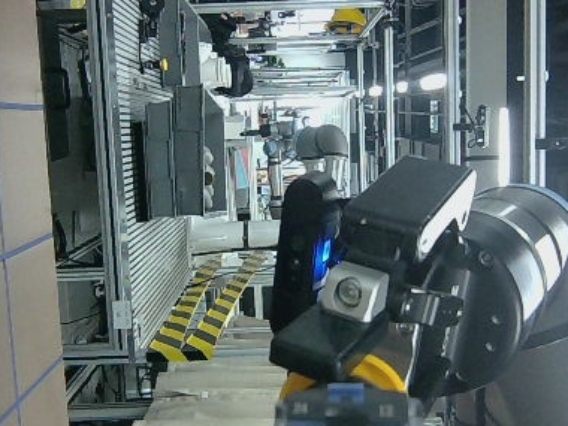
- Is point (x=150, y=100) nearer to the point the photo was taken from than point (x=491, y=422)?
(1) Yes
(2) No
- 2
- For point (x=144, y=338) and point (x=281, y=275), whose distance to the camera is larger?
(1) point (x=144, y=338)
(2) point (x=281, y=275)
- 1
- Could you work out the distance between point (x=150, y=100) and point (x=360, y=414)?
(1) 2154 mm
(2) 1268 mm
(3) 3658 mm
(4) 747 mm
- 1
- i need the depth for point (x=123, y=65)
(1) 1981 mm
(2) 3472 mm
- 1
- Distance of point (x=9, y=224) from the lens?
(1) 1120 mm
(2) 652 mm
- 1
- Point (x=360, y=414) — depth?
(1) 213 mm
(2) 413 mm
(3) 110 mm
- 1
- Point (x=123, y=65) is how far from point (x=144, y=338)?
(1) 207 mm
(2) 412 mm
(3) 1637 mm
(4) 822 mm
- 4
